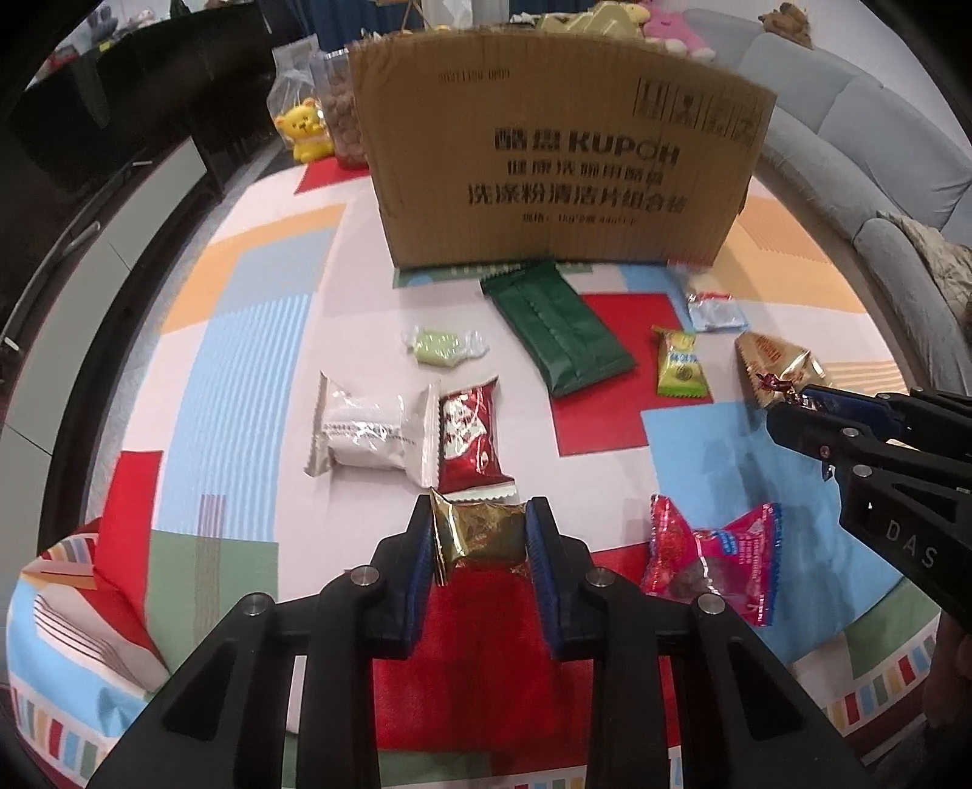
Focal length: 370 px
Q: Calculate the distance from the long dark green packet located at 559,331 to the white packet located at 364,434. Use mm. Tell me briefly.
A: It's about 118 millimeters.
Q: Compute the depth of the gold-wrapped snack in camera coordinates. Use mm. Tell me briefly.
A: I'd estimate 105 millimeters.
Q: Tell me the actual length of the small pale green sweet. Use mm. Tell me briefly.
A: Maybe 46 millimeters.
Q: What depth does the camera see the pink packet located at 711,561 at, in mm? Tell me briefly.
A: Its depth is about 122 millimeters.
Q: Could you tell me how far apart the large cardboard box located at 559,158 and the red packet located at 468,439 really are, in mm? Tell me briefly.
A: Best guess: 156 millimeters.
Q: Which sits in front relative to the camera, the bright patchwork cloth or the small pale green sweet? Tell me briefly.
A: Going with the small pale green sweet.
